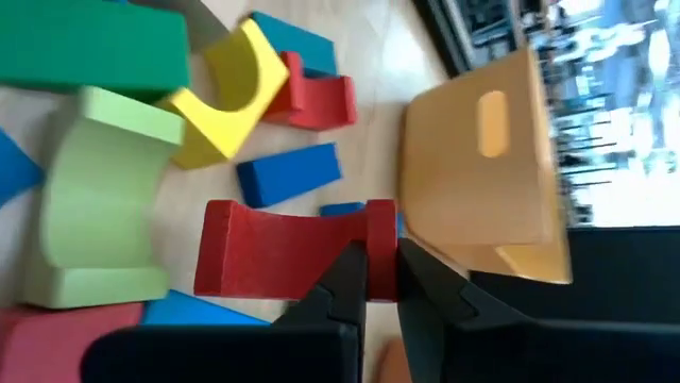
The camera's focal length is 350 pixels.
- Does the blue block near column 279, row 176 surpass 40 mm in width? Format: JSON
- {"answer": false}
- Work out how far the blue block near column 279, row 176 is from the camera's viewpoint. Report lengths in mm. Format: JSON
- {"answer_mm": 177}
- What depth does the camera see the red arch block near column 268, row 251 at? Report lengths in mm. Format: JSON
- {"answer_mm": 112}
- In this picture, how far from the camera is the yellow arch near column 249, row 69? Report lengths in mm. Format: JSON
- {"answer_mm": 152}
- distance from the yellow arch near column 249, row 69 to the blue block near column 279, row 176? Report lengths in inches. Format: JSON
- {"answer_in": 2.1}
